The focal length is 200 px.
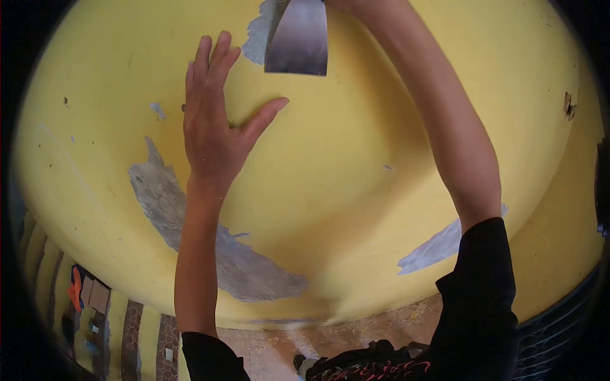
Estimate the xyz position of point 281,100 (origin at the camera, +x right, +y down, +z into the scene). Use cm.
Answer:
(-3.0, -8.4, 17.4)

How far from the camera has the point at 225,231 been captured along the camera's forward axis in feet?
1.07

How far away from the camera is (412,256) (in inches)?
20.08

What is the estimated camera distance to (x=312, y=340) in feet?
3.72

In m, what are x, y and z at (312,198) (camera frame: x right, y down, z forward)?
(0.001, 0.017, 0.286)

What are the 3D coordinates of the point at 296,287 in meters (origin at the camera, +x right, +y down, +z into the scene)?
(-0.048, 0.310, 0.545)

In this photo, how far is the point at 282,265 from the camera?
43.0cm

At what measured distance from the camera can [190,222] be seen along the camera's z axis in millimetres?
198

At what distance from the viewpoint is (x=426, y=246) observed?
1.584 feet

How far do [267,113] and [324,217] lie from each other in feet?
0.64

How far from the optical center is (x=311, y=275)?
0.49 metres

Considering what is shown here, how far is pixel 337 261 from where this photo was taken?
43.5 cm

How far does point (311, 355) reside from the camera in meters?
1.04
